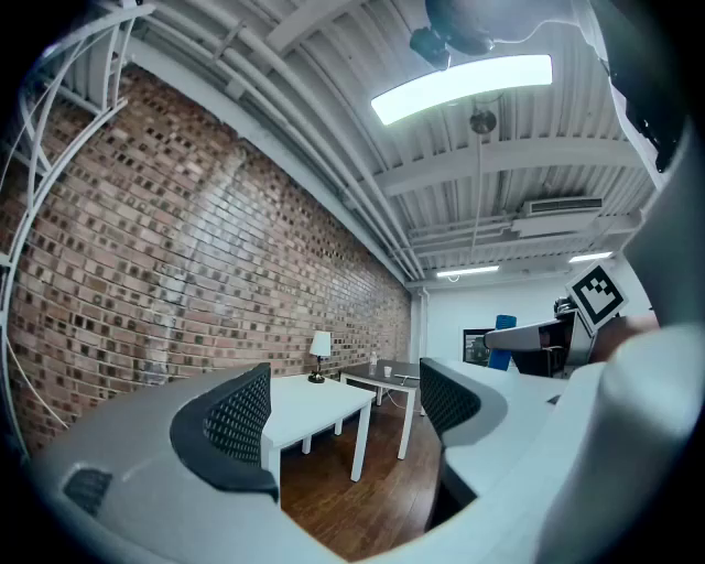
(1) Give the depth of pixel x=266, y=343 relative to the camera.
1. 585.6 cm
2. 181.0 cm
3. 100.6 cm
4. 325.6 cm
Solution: 3.
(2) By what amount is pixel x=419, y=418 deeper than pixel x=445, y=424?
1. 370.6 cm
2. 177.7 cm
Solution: 2.
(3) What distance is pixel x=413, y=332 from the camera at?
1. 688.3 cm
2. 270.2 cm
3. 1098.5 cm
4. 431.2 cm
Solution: 4.
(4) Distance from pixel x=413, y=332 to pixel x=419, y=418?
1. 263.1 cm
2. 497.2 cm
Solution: 1.
